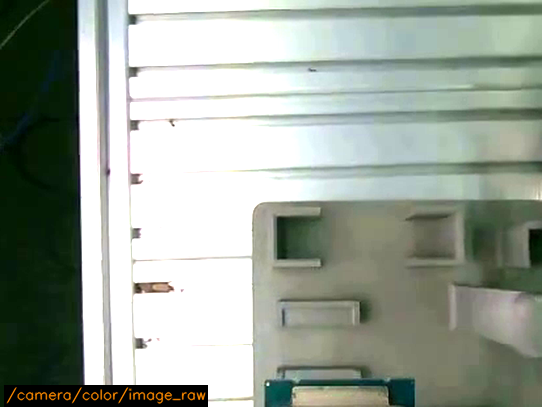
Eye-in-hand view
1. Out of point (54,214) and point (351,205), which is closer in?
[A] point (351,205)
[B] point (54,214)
[A] point (351,205)
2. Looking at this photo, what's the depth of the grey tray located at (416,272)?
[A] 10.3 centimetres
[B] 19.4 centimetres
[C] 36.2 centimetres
[C] 36.2 centimetres
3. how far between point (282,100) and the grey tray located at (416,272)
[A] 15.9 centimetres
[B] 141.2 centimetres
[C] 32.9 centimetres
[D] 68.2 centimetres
[A] 15.9 centimetres
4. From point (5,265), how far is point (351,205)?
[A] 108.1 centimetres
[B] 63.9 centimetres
[A] 108.1 centimetres
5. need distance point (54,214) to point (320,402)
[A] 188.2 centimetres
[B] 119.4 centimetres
[B] 119.4 centimetres
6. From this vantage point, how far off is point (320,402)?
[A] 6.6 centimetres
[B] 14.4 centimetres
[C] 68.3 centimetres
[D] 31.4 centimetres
[B] 14.4 centimetres
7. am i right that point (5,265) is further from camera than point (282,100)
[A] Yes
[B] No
[A] Yes
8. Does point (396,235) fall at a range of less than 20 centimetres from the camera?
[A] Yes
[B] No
[B] No
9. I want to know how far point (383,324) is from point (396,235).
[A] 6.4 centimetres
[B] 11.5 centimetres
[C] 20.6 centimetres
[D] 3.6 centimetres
[A] 6.4 centimetres
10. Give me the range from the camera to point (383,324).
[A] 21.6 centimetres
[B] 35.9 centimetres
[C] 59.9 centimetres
[B] 35.9 centimetres
